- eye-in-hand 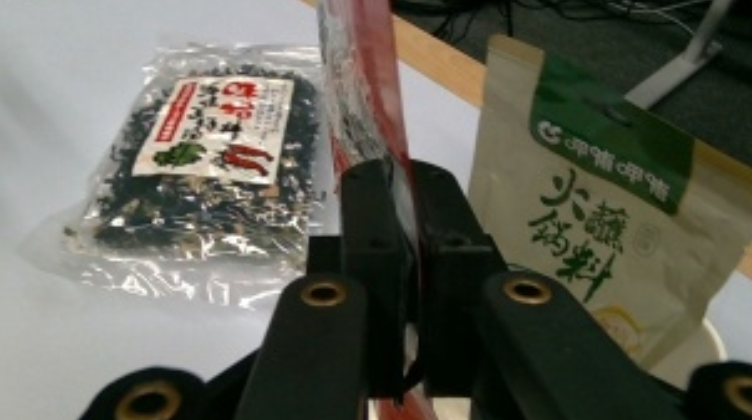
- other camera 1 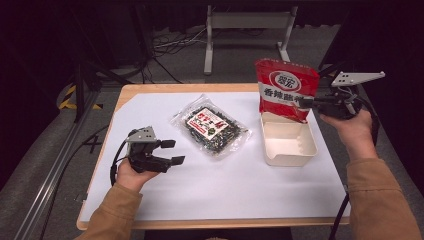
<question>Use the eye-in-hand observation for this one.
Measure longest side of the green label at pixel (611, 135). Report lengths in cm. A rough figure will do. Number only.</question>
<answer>7</answer>
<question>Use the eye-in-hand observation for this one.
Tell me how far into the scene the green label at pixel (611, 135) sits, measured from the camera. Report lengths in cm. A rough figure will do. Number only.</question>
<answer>22</answer>
